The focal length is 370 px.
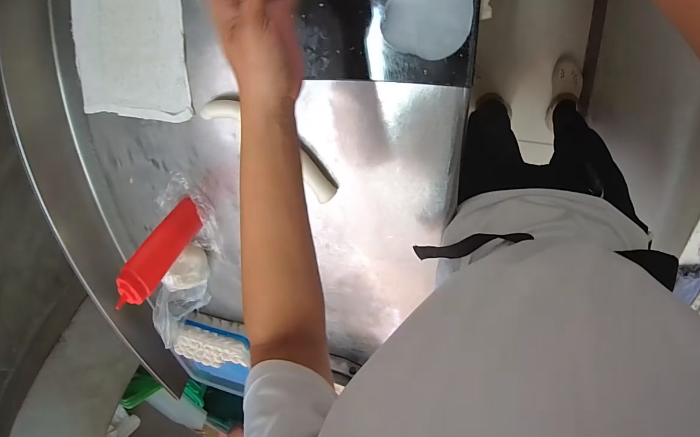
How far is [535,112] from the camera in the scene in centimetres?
114.4

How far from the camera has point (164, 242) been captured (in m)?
0.579

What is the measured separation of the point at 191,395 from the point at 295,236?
165.2 centimetres

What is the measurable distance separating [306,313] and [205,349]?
678mm

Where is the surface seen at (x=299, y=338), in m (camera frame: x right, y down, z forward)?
(-0.051, 0.113, 0.333)

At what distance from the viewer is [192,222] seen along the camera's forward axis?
62.5 centimetres

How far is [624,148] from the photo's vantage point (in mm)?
750

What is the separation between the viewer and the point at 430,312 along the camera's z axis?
0.949 ft

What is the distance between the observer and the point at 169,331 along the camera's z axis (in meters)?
0.781

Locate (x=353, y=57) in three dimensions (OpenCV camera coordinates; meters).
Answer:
(-0.002, -0.192, 0.410)

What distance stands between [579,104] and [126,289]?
1.337 m

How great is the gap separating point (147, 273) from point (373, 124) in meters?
0.432

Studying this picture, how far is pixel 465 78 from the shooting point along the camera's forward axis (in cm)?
39.1

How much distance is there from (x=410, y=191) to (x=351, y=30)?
0.802 feet

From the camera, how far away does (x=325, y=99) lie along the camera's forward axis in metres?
0.468

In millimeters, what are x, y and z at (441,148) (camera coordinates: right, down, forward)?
(123, -95, 482)

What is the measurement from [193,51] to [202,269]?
0.423 metres

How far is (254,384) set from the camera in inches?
12.17
